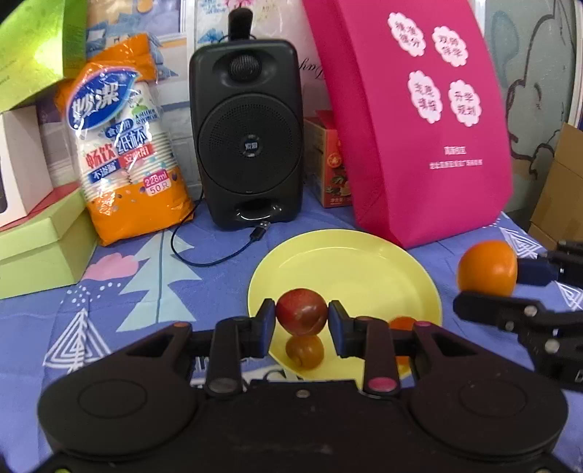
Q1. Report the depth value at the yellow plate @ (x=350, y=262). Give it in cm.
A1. Around 30.4 cm

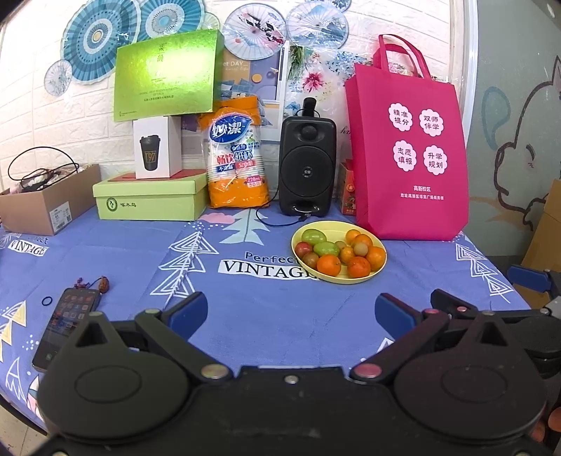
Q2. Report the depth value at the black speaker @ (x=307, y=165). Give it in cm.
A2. Around 57.5 cm

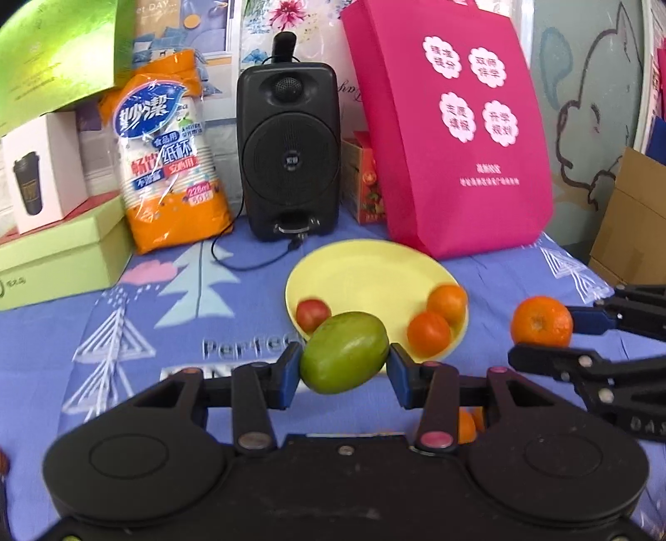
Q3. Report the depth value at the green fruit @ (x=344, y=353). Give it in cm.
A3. Around 13.4 cm

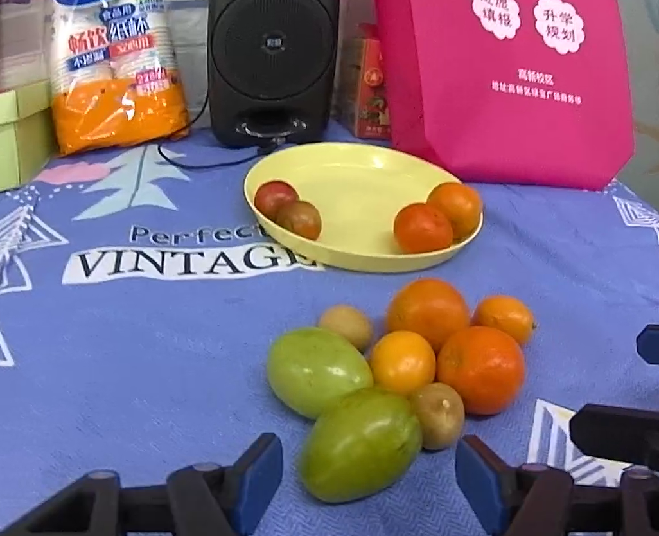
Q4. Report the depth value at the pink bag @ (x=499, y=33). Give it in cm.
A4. Around 43.6 cm

